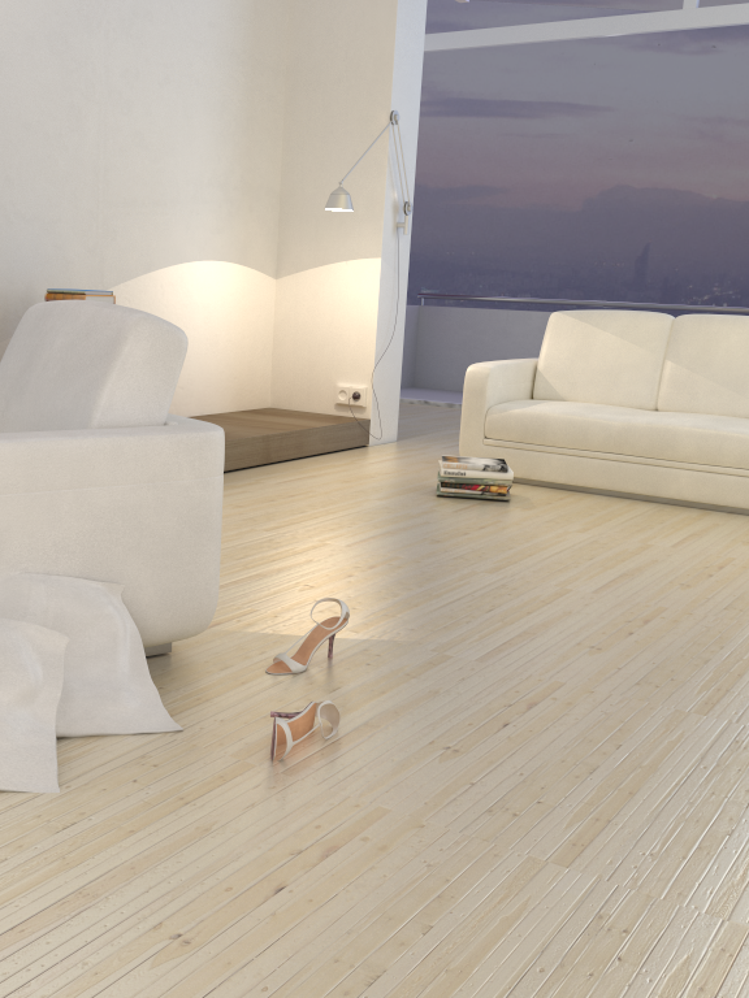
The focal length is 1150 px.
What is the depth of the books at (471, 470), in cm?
528.8
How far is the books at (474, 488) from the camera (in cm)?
529.3
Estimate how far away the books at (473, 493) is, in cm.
530.7
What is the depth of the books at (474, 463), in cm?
528.4
